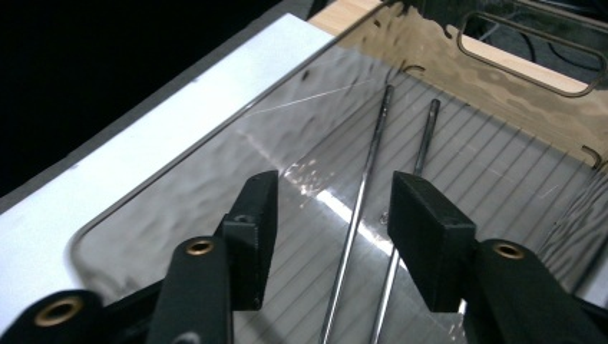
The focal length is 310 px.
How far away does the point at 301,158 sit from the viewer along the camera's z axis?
229 mm

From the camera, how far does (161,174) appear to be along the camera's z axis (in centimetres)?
14.7

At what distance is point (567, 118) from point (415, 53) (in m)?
0.115

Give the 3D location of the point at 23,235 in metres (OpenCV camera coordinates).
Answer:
(-0.206, 0.046, 0.228)

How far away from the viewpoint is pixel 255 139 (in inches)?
7.18

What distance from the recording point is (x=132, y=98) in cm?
116.2

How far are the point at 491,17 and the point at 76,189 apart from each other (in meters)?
0.320

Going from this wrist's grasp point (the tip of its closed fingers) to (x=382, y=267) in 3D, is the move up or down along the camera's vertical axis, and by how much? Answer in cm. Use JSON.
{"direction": "down", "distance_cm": 4.7}

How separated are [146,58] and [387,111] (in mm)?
1135

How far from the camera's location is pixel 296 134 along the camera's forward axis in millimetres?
208

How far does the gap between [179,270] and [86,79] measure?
1.208 m

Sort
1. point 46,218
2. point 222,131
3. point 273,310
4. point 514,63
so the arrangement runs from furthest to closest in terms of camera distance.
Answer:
point 46,218
point 514,63
point 273,310
point 222,131

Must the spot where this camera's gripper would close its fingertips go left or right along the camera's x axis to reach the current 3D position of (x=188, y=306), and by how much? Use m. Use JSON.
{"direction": "left", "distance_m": 0.028}

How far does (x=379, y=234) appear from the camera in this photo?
7.59 inches

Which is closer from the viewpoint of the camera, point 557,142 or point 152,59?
point 557,142

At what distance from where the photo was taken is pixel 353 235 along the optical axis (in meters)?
0.193

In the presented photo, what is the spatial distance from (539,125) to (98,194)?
1.063ft

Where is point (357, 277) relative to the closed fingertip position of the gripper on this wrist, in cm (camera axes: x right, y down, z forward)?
(2.3, 5.3, 6.9)

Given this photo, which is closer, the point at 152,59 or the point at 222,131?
the point at 222,131

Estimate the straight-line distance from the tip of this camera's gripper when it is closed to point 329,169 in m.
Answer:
0.109

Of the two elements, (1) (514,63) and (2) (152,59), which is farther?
(2) (152,59)

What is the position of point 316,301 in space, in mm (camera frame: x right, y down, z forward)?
(8, 74, 178)

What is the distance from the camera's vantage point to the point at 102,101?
3.551ft

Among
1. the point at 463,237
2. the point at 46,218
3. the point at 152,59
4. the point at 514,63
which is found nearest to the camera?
the point at 463,237

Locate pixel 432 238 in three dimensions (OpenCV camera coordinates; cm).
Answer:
(3.1, 1.6, 7.5)

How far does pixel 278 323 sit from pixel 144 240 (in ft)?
0.285

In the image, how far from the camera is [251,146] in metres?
0.184
